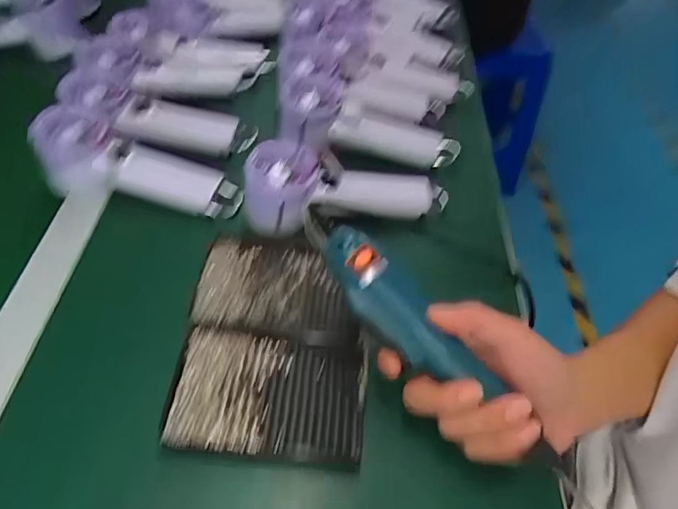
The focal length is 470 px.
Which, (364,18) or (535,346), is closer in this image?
(535,346)

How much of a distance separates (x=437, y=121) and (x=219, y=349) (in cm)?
37.6

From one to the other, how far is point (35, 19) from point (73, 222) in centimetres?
40.3

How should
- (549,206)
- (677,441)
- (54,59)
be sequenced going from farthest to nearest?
(549,206) → (54,59) → (677,441)

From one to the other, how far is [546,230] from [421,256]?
3.393 ft

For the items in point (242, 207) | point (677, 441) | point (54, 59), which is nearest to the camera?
point (677, 441)

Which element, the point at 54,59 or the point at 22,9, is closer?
the point at 54,59

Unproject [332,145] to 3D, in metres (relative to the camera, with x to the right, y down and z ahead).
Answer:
(-0.007, -0.117, 0.507)

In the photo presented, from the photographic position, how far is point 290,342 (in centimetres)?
36.8

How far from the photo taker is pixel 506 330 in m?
0.31

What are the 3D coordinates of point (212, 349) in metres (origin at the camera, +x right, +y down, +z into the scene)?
(-0.096, 0.072, 0.360)

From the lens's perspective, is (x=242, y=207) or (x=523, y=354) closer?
(x=523, y=354)

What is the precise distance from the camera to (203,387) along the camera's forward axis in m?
0.34

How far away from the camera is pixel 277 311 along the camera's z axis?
1.267 feet

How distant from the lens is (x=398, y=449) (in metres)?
0.36

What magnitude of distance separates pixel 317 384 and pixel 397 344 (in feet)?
0.24

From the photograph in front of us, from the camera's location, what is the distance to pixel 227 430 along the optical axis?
1.068ft

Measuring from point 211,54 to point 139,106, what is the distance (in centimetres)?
14.4

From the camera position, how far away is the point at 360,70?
563 mm

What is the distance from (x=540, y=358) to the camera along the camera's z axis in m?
0.31

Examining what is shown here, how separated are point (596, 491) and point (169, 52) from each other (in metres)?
0.63

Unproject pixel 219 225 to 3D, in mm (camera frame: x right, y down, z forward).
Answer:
(-117, -28, 461)

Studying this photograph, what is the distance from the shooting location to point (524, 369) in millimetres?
305
